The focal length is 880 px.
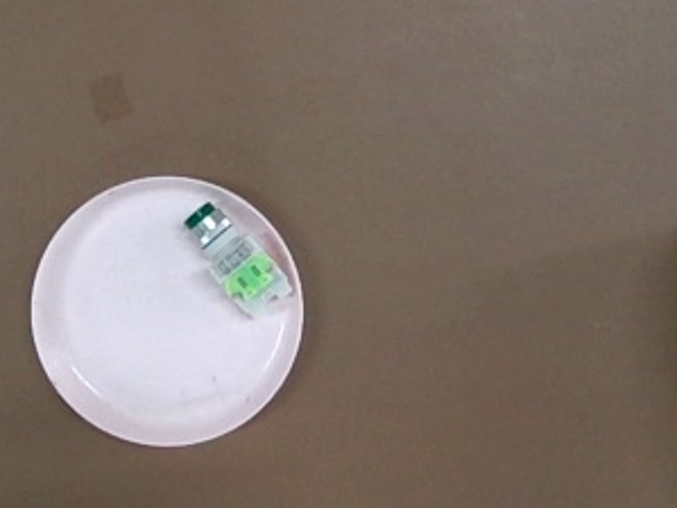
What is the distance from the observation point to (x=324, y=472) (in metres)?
0.629

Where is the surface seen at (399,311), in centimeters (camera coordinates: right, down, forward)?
(4.2, 4.0, 62.5)

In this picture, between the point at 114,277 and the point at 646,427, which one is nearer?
the point at 114,277

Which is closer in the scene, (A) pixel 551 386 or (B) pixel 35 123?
(B) pixel 35 123

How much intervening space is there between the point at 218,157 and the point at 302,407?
7.27 inches

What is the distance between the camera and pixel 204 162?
0.604m

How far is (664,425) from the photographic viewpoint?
0.648 meters

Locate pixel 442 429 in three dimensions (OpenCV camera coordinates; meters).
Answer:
(0.073, 0.125, 0.634)

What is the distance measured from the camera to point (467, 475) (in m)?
0.638

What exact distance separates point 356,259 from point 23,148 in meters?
0.243

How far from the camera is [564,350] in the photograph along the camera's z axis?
637 millimetres

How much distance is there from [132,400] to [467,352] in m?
0.238

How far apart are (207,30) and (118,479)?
31.9 centimetres

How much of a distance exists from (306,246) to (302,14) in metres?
0.160

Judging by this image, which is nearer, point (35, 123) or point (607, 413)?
point (35, 123)

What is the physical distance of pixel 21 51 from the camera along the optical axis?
0.587 meters

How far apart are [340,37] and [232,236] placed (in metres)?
0.158

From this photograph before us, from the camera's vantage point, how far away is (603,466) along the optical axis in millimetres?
647

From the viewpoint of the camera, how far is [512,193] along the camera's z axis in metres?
0.625

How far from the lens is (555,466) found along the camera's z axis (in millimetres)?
643

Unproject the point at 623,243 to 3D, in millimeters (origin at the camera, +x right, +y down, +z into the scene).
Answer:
(203, -8, 635)
